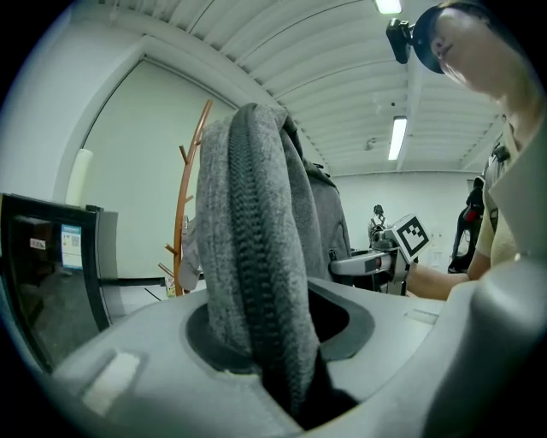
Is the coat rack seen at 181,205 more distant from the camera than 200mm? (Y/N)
Y

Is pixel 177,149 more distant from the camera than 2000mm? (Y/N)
N

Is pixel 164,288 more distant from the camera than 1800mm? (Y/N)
N

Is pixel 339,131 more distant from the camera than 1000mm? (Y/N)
Y

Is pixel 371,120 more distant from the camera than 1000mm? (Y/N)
Y

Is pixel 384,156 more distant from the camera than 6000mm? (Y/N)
N

